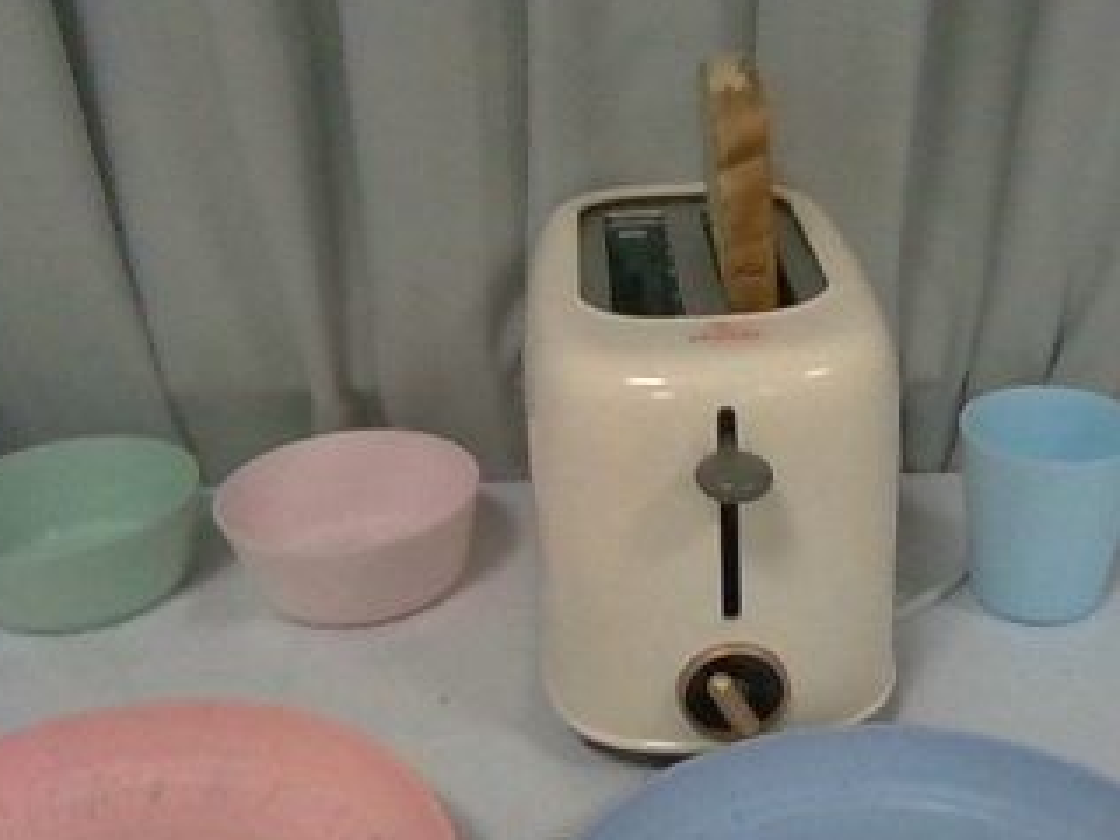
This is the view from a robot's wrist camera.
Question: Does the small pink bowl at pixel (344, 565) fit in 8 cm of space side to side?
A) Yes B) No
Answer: B

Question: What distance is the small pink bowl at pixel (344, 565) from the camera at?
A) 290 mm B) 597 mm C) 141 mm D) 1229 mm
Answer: B

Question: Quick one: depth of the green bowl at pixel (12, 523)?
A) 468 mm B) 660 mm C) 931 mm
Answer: B

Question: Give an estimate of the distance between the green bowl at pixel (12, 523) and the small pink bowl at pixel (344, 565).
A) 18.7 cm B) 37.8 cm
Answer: A

